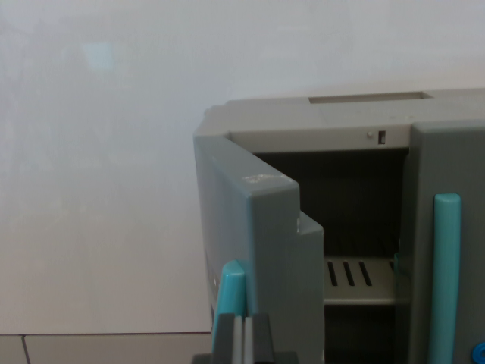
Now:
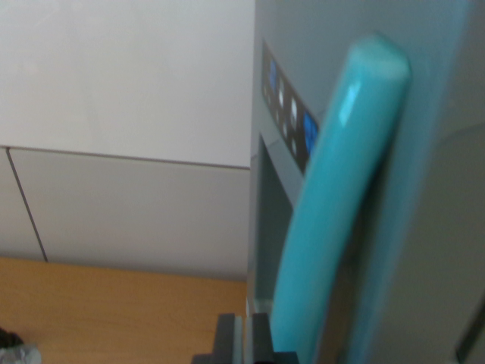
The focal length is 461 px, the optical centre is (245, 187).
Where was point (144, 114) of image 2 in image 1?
[131, 297]
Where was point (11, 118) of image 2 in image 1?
[28, 311]
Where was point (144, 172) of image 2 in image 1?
[131, 345]
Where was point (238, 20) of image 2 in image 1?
[196, 226]
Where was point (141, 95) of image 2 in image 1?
[129, 283]
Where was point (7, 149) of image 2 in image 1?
[23, 336]
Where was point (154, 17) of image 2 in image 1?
[138, 230]
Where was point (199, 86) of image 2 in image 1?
[172, 272]
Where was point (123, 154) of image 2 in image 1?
[115, 331]
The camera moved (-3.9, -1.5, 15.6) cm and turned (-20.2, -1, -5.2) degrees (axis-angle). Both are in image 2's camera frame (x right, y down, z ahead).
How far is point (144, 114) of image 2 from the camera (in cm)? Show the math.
Same point in image 1: (131, 297)
Lens distortion: small
With the camera's turn undone = (131, 297) rotated by (20.2, 1, 5.2) degrees = (139, 122)
Disparity in y = 122 − 114 = 8 px, too small to triangulate
Estimated depth ≈ 45.4 cm
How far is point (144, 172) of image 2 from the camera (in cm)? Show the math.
Same point in image 1: (131, 345)
Lens distortion: small
With the camera's turn undone = (131, 345) rotated by (20.2, 1, 5.2) degrees = (139, 167)
Disparity in x = 139 − 144 = -5 px, too small to triangulate
Estimated depth ≈ 50.4 cm
